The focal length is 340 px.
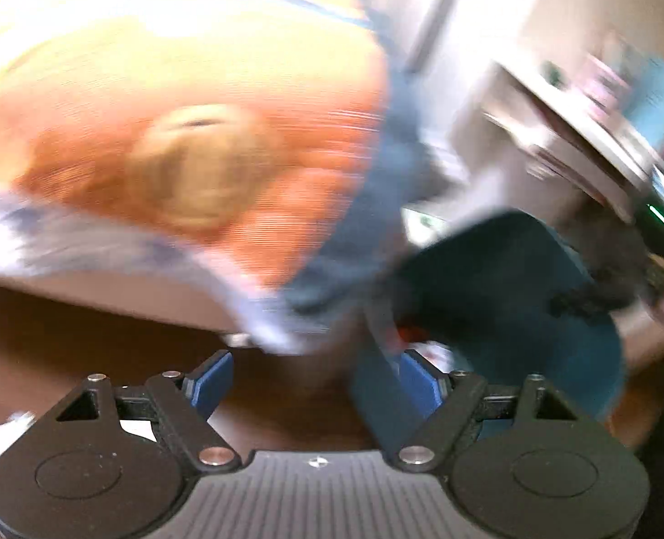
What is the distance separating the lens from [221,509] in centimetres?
4.2

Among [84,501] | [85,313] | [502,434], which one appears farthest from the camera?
[85,313]

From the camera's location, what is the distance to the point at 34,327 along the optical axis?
13.68 inches

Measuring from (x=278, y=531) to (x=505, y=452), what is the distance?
0.147 ft

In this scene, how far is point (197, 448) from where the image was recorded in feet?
0.194

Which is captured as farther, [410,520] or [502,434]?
[502,434]

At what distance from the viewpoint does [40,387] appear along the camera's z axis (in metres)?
0.312

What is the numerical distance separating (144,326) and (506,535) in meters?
0.471

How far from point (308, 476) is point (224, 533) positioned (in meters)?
0.019

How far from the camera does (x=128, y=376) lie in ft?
1.209

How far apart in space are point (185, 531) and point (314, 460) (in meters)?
0.029

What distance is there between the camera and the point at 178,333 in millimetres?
421

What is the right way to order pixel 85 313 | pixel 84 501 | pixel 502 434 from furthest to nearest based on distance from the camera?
pixel 85 313 → pixel 502 434 → pixel 84 501

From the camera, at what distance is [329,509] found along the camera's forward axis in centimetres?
4.4

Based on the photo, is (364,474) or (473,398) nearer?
(364,474)

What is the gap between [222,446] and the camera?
2.38 inches

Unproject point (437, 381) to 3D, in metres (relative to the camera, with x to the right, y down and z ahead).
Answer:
(0.034, 0.035, 0.101)

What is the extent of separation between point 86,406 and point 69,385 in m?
0.398

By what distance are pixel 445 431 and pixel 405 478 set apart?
0.063 feet

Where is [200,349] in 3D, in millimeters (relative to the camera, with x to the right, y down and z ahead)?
(-174, 107, 421)

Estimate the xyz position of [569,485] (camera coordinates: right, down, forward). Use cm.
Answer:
(4.3, 3.8, 4.0)

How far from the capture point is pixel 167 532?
0.035 meters

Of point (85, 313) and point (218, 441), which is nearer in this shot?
point (218, 441)
